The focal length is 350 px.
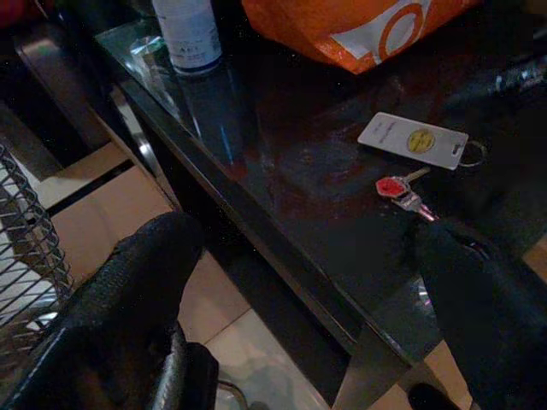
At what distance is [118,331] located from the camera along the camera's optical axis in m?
0.061

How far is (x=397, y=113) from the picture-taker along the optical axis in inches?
13.08

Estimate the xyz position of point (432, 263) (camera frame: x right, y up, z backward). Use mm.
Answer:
(41, -13, -92)

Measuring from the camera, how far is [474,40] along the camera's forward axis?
0.390 meters

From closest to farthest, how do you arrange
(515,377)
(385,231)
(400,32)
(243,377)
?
(515,377) < (385,231) < (400,32) < (243,377)

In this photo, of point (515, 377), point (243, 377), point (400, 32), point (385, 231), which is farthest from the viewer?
point (243, 377)

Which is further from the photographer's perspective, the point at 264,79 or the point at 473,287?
the point at 264,79

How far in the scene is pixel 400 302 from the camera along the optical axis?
0.753 feet

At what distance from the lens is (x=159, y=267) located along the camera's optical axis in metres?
0.076

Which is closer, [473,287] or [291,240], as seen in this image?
[473,287]

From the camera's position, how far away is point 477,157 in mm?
290

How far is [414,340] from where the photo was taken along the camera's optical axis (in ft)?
0.711

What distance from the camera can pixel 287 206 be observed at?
0.285m

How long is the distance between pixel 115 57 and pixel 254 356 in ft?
2.268

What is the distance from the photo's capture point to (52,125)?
84.2cm

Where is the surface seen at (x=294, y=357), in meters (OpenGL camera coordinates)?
(0.037, -0.335, -0.796)

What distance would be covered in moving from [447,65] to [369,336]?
0.304 meters

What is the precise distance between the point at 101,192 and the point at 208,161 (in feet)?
1.600

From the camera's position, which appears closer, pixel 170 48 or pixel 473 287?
pixel 473 287

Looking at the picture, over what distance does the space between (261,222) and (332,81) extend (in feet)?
0.595

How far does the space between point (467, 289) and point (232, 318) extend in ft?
2.818

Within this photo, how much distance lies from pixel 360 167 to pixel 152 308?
0.832ft

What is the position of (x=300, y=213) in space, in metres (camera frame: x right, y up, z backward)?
(0.018, -0.001, -0.279)
